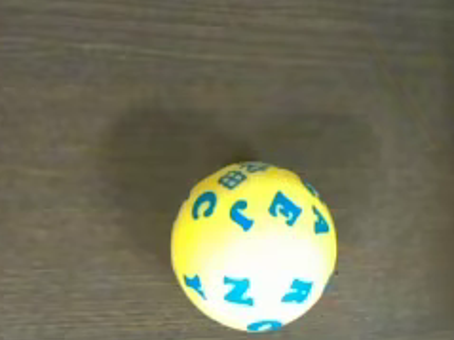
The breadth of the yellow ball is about 62 mm.
